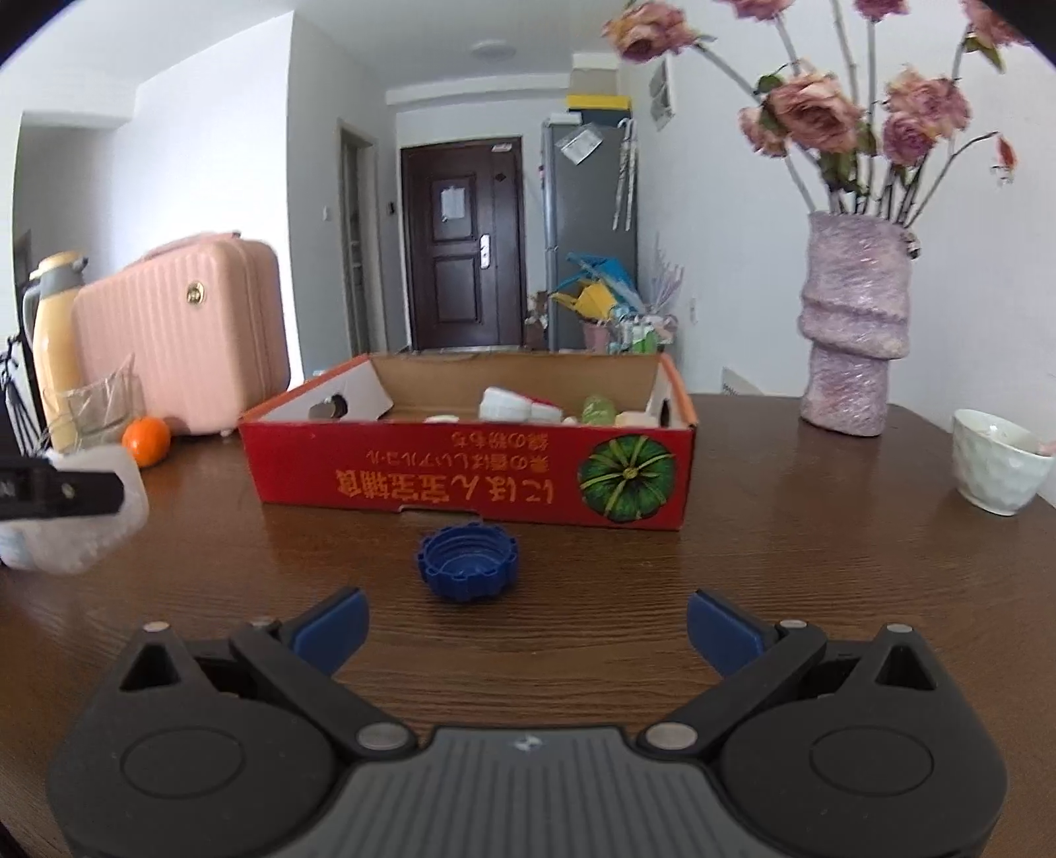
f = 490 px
What's farther from the viewpoint: the red cardboard box near (375, 457) or the blue cap near (460, 558)? Format: JSON
=> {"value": "red cardboard box"}
need width of the blue cap near (460, 558)
(in cm) Format: JSON
=> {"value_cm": 5.1}
